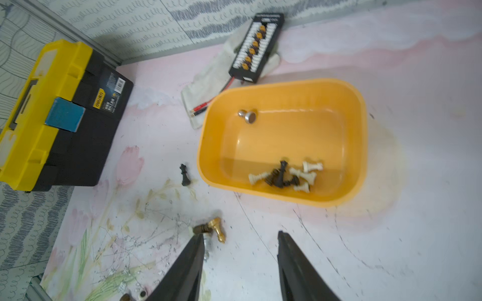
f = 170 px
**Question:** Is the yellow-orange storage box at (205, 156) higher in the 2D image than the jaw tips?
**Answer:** Yes.

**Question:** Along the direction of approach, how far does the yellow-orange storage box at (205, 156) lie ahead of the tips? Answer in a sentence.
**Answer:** Depth-wise, along the approach, the yellow-orange storage box lies in front of the fingers by 20.6 cm.

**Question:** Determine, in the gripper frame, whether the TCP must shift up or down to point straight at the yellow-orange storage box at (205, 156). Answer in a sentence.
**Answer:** In the gripper's frame, the vertical direction toward the yellow-orange storage box at (205, 156) is down.

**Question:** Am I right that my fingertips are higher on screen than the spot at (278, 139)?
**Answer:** No.

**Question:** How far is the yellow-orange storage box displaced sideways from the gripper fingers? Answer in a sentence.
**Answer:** The lateral offset of the yellow-orange storage box from the gripper fingertips is 6.1 cm to the left.

